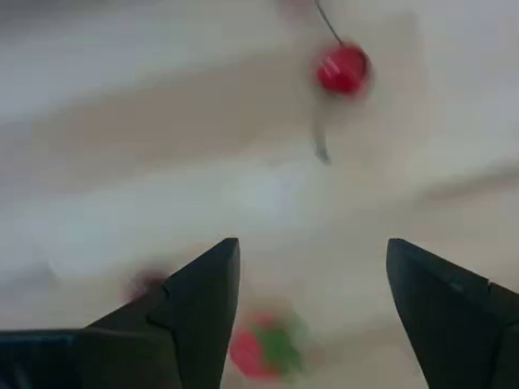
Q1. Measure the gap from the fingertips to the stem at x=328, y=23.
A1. about 108 millimetres

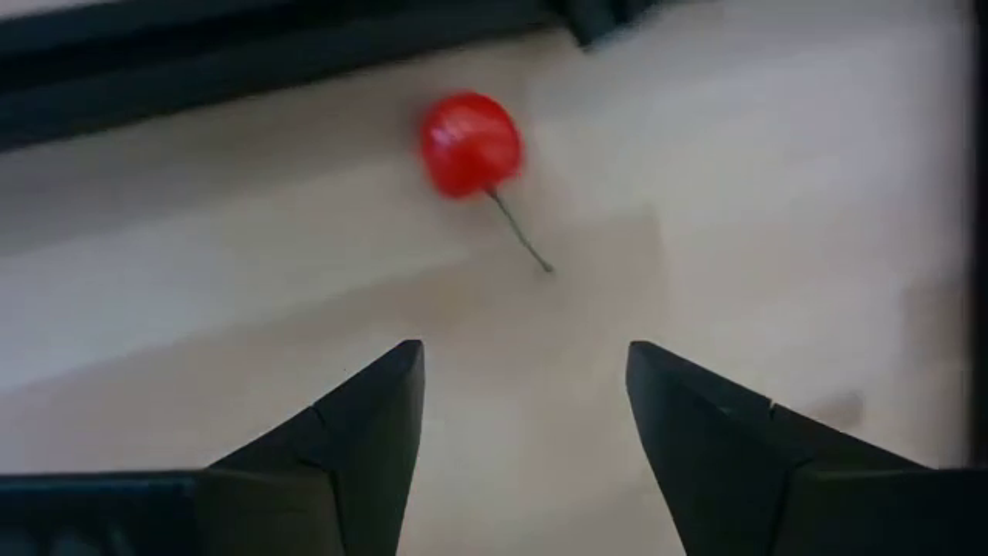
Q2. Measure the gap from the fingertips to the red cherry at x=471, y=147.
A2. about 53 millimetres

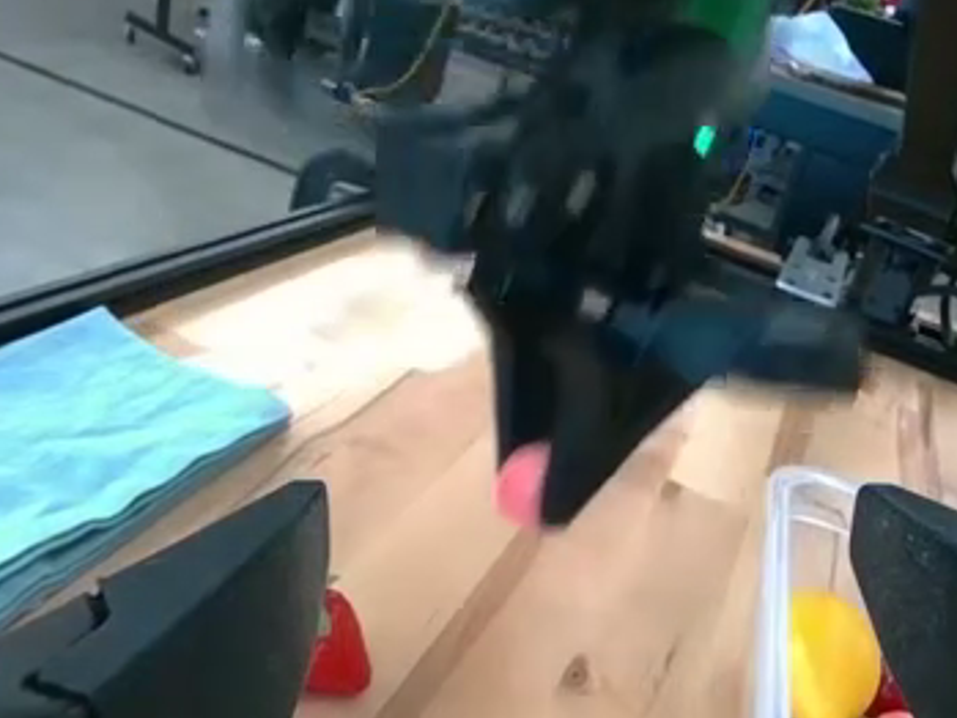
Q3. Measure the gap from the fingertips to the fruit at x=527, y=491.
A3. about 198 millimetres

